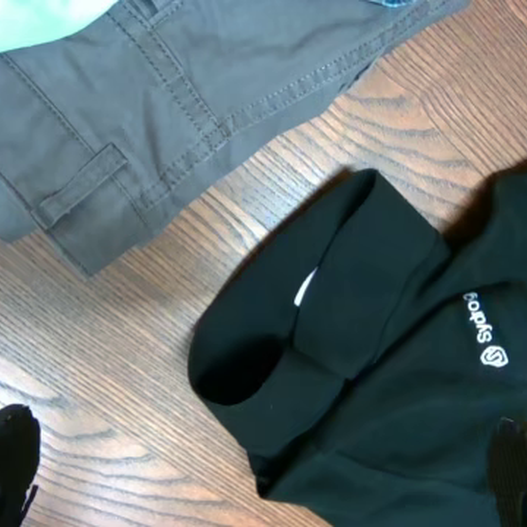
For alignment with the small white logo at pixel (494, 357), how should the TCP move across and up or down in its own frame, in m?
The gripper should go 0.149 meters right and 0.119 meters down.
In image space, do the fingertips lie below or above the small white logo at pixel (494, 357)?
The fingertips appear below the small white logo at pixel (494, 357) in the frame.
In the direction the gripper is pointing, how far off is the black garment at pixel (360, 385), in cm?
About 16.9 centimeters.
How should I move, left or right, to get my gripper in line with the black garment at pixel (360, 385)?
My answer: right.
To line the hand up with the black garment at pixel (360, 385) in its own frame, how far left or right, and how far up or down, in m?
To line the gripper up with the black garment at pixel (360, 385) in its own frame, it should move 0.060 meters right and 0.131 meters down.
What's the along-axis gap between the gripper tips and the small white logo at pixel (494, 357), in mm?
I'd say 182 millimeters.
